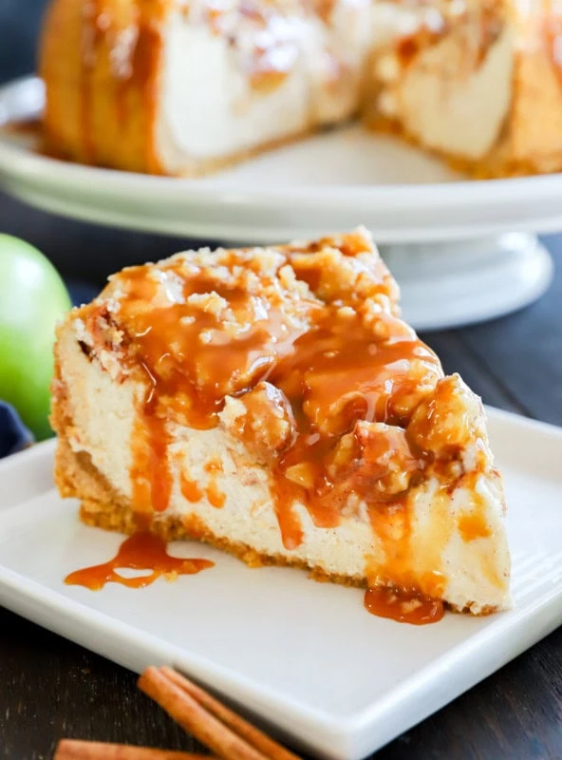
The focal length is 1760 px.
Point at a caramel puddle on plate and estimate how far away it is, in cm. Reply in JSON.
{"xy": [137, 560], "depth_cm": 40.5}
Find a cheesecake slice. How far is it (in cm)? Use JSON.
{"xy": [280, 423], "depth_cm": 38.3}
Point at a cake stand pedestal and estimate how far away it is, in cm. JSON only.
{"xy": [468, 278], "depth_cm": 58.1}
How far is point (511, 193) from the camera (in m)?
0.536
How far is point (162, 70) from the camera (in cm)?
59.3
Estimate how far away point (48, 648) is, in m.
0.379
